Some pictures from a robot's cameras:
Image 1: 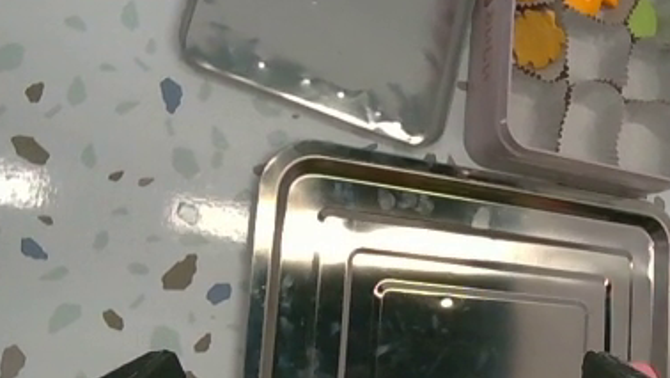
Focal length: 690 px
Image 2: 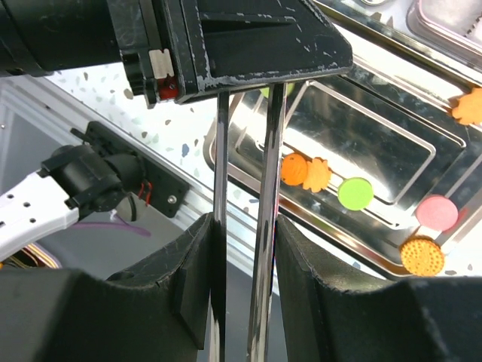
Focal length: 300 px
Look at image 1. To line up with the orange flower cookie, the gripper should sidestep right.
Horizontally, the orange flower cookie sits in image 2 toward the right.
